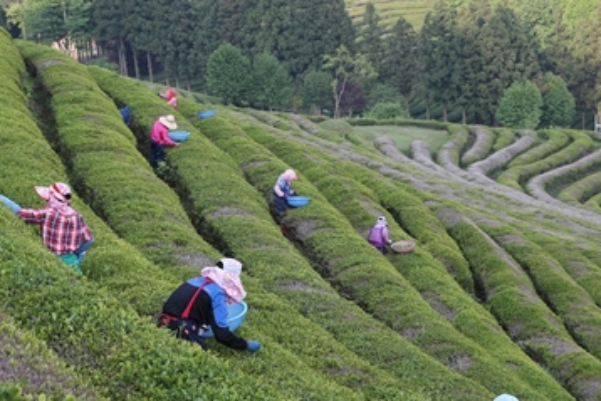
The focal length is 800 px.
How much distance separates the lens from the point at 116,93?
32.2 m

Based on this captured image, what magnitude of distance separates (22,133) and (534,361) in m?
15.5

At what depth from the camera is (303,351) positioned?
14824 millimetres

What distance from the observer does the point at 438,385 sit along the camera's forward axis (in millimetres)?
15888

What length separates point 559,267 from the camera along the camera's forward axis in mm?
31160

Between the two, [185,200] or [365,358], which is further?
[185,200]

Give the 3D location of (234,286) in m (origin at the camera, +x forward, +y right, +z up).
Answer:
(11.34, -0.95, -1.22)

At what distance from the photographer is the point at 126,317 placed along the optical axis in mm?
10233

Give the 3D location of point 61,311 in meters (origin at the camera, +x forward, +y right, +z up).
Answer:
(10.26, -3.13, -1.45)

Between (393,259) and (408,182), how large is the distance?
55.0 feet

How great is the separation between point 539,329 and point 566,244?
11.0 m

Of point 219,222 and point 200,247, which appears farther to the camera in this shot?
point 219,222

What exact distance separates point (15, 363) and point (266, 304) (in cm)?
924

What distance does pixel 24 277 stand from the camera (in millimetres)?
10913

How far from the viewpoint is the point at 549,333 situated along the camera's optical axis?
80.2 feet

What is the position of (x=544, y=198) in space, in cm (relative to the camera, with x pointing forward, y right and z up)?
(5779, 1716, 7)

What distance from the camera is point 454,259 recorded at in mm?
28154

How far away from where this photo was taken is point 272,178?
27.9 meters

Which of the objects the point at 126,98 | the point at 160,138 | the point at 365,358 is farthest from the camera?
the point at 126,98

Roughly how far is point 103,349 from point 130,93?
24155mm

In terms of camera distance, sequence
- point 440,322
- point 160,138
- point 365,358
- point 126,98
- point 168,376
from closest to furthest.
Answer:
point 168,376, point 365,358, point 440,322, point 160,138, point 126,98

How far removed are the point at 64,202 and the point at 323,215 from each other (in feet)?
41.7
